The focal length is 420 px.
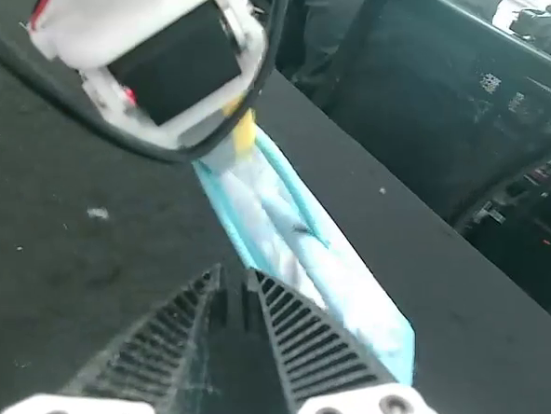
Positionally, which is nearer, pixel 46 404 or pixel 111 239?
pixel 46 404

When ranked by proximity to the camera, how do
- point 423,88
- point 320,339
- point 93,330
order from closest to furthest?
point 320,339
point 93,330
point 423,88

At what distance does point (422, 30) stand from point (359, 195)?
0.342 meters

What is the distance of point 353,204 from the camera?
42.3 cm

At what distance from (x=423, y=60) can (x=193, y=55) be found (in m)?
0.618

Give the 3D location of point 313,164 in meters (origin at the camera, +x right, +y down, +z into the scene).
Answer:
(0.040, -0.046, 0.453)

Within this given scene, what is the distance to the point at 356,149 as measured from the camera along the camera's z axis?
518 mm

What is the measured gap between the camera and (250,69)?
124mm

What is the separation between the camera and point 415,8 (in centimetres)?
63.0

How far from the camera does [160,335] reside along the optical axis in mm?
97

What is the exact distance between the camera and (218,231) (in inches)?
12.57

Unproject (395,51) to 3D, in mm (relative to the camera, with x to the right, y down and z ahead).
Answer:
(187, -243, 665)

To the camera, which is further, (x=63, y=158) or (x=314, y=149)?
(x=314, y=149)

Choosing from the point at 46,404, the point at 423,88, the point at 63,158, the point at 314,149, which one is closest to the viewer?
the point at 46,404

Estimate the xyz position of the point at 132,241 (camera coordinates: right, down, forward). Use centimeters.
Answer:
(-9.6, 2.3, 28.1)

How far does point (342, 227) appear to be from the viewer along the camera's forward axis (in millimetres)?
387

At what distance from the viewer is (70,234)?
0.870 ft

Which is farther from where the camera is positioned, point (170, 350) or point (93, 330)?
point (93, 330)

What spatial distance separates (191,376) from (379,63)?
67.5cm

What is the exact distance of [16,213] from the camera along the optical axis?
0.854ft

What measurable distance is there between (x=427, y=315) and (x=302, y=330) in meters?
0.274

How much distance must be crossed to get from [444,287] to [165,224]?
25.0 centimetres

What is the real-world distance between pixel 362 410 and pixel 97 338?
188 millimetres
